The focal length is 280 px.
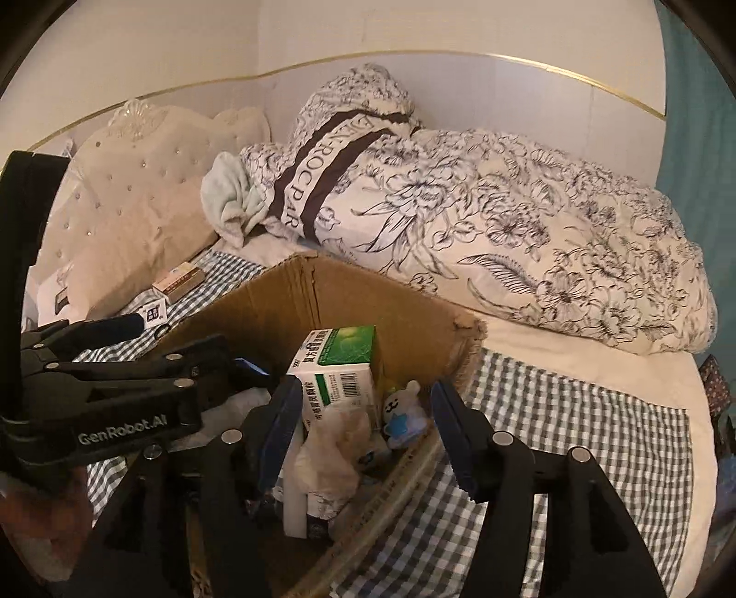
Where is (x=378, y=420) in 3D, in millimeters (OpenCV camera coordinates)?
(11, 112, 273)

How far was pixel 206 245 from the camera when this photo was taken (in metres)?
0.650

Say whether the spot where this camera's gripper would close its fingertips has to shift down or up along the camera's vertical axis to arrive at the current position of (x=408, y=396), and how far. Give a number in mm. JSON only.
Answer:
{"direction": "down", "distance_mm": 55}

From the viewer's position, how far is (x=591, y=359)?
36.5 centimetres

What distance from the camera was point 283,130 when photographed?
1.379 meters

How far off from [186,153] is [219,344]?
143.9cm

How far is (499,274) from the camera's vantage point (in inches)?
16.05

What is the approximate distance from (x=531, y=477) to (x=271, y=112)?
188.5 cm

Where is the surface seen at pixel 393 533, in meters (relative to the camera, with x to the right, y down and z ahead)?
(0.025, 0.218, 0.212)

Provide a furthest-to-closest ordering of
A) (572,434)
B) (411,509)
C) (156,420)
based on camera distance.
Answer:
(572,434) → (411,509) → (156,420)

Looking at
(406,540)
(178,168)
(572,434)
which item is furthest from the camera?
(178,168)

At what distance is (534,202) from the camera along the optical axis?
0.443m

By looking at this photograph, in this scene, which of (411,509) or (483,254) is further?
(483,254)

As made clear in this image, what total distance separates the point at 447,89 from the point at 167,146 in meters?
1.274

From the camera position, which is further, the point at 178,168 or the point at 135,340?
the point at 178,168

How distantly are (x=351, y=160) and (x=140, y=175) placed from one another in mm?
1124

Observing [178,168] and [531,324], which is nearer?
[531,324]

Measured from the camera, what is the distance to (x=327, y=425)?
0.241 m

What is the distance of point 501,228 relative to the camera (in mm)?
408

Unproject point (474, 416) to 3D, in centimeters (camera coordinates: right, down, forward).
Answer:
(3.8, 3.8, 9.1)

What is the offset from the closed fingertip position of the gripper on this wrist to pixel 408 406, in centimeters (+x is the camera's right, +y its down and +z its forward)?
(4.0, 6.2, 14.6)

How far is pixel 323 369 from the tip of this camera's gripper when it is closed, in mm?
124

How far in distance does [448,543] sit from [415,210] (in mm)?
464

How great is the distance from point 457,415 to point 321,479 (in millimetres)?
174

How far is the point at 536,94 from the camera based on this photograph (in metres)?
0.675

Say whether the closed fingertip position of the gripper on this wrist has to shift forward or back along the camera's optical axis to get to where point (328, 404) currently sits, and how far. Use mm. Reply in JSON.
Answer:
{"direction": "forward", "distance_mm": 125}

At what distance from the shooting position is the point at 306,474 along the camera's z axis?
216mm
